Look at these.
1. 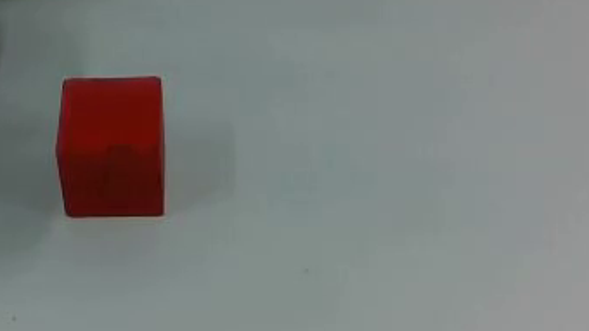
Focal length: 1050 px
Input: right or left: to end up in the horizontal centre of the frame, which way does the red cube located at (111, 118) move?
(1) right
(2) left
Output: (1) right
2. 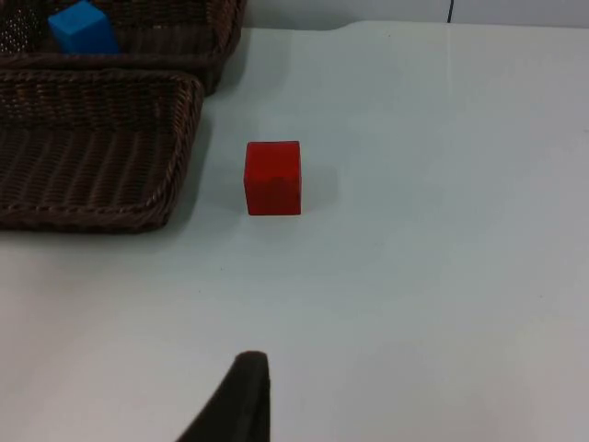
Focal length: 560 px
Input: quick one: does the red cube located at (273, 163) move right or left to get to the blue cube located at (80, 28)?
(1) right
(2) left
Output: (2) left
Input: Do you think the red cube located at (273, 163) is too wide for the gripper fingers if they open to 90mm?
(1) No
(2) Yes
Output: (1) No
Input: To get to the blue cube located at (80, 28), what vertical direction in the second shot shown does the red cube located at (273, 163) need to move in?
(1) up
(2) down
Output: (1) up
